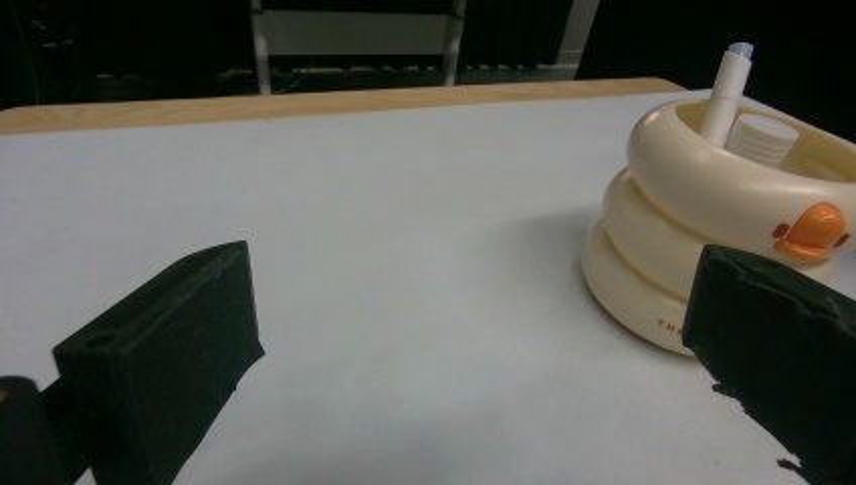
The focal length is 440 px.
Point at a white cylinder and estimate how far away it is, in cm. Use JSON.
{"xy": [760, 136], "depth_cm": 19.6}
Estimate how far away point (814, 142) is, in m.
0.205
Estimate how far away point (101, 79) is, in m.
1.657
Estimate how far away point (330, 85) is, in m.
2.009
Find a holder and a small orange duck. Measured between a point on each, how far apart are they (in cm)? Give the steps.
Holder: pixel (689, 203), depth ≈ 17.6 cm
Small orange duck: pixel (814, 231), depth ≈ 15.5 cm
Difference across the image ≈ 3.5 cm
Depth difference = 17.6 − 15.5 = 2.1 cm
Straight-line distance = √(difference across the image² + depth difference²) = √(3.5² + 2.1²) = 4.1 cm
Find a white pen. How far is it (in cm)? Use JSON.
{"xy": [729, 91], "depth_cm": 20.8}
